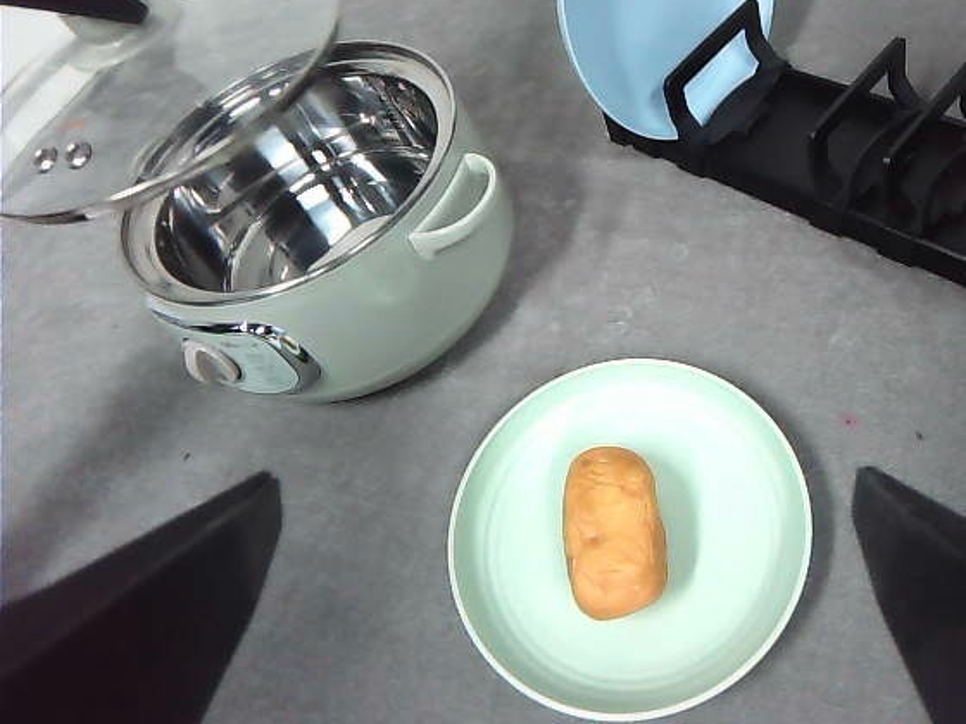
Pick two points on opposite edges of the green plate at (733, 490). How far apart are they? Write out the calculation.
Real span ≈ 19.8 cm
Edge pixels: (447, 540), (811, 540)
Apparent span = 811 - 447 = 364 px
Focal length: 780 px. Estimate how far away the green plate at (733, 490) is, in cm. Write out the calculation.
Depth = focal length × real span / apparent span = 780 × 19.8 / 364 = 42.4 cm
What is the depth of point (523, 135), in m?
0.68
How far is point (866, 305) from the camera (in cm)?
49.1
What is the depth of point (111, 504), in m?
0.56
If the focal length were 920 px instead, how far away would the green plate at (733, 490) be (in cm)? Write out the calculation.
Depth = focal length × real span / apparent span = 920 × 19.8 / 364 = 50.0 cm
